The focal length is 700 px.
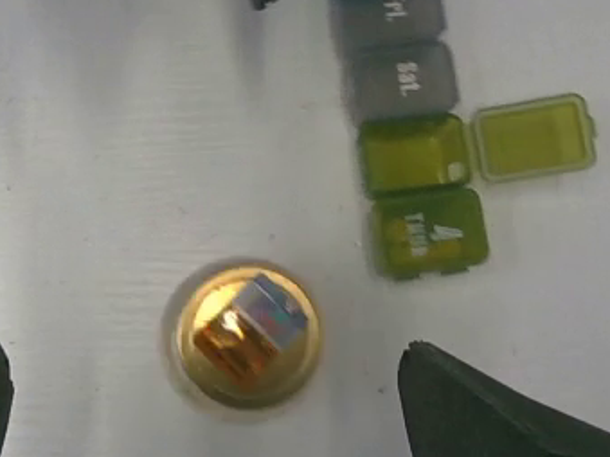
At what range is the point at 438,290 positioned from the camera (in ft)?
0.919

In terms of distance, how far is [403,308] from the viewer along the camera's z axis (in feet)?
0.909

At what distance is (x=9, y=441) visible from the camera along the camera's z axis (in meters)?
0.247

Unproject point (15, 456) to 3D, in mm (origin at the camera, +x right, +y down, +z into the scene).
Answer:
(-108, 85, 246)

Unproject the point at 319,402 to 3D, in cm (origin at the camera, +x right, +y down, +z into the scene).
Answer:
(0.5, 6.6, 26.6)

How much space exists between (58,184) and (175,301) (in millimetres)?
65

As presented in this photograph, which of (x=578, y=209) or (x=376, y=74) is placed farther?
(x=578, y=209)

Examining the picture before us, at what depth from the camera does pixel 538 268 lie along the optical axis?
0.287 meters

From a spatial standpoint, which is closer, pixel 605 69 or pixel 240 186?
pixel 240 186

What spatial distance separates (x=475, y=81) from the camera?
29.8cm

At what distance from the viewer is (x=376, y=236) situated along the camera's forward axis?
0.258 metres

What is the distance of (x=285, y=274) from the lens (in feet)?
0.895

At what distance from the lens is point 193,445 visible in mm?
256

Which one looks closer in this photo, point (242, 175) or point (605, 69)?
point (242, 175)

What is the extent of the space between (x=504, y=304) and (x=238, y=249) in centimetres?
10.6

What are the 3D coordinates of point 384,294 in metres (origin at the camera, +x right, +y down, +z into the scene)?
(0.030, 0.026, 0.277)

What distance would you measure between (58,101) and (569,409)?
9.17 inches

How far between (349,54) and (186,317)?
0.140m

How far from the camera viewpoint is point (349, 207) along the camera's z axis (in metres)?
0.281

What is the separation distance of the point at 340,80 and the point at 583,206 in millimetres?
109

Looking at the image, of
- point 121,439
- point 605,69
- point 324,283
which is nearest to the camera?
point 121,439

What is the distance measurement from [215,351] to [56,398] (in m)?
0.113

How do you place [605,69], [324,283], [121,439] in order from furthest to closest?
[605,69]
[324,283]
[121,439]
